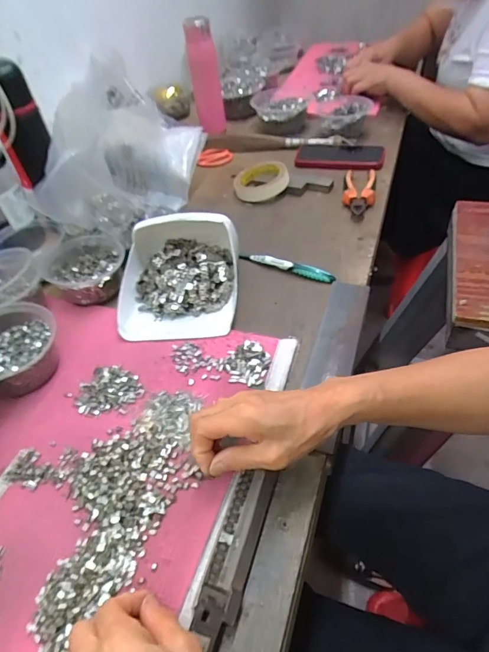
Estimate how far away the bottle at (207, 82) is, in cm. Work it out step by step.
Edge pixels: (195, 16), (215, 134)
Actual span: about 27.7 cm
Span in pixels = sqrt((215 - 195)^2 + (134 - 16)^2) = 120 px
Focal length: about 420 px
Depth = focal length * actual span / span in pixels = 420 * 27.7 / 120 = 97.0 cm
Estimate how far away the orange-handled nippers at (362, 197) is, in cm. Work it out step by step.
Edge pixels: (352, 171), (352, 216)
Actual span: about 7.8 cm
Span in pixels = 216 - 171 = 45 px
Depth = focal length * actual span / span in pixels = 420 * 7.8 / 45 = 72.8 cm
